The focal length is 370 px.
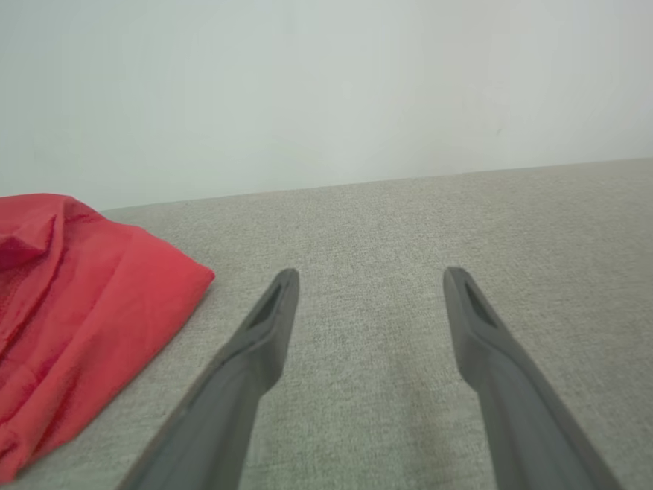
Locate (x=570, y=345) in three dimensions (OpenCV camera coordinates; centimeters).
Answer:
(10.6, 4.3, 14.1)

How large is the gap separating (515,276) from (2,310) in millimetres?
253

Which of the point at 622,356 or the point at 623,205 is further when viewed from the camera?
the point at 623,205

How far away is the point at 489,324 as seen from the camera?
7.9 centimetres

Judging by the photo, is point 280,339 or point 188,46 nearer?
point 280,339

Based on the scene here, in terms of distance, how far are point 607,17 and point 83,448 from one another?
2.114 feet

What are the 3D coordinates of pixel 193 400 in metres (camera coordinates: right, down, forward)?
(-0.024, 0.029, 0.067)

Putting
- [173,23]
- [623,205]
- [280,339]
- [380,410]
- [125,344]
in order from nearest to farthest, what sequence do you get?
[280,339], [380,410], [125,344], [623,205], [173,23]

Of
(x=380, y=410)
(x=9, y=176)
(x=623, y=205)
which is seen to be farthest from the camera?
(x=9, y=176)

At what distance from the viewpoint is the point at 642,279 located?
16.8 cm

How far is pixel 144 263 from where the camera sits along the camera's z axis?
0.631 feet

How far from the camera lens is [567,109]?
472 mm

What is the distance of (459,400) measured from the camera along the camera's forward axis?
129mm

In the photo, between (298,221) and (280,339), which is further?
(298,221)

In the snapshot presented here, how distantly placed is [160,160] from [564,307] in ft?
1.551

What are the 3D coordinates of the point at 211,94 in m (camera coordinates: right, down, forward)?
(-0.133, -0.177, 0.446)

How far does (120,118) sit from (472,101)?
0.435 meters

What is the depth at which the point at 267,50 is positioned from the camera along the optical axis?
428mm

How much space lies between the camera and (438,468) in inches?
4.35

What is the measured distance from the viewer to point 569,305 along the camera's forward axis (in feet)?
0.524

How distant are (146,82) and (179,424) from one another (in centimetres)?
46.8

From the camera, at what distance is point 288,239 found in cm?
24.6

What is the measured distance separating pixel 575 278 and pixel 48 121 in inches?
21.90
